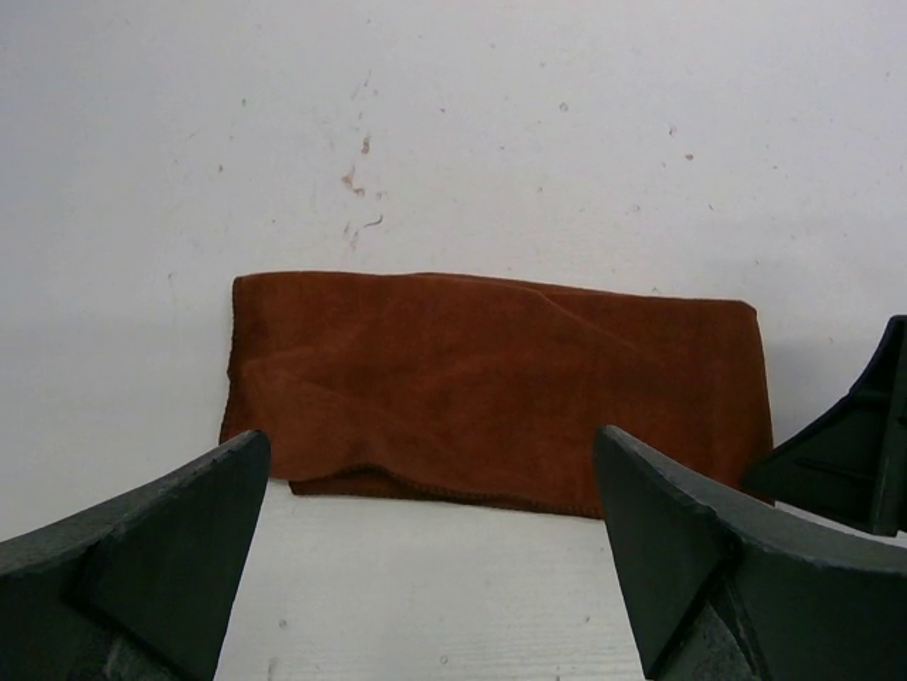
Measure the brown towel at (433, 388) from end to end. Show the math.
Real span ≈ 35.1 cm
Edge pixels: (229, 372), (768, 416)
Span in pixels = √((768 - 229)² + (416 - 372)²) = 541 px
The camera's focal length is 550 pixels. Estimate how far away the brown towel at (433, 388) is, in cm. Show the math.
Depth = focal length × real span / span in pixels = 550 × 35.1 / 541 = 35.7 cm
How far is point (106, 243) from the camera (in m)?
0.38
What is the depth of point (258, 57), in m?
0.44
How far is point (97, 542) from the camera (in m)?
0.08
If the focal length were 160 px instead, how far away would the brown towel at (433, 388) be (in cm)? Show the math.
Depth = focal length × real span / span in pixels = 160 × 35.1 / 541 = 10.4 cm
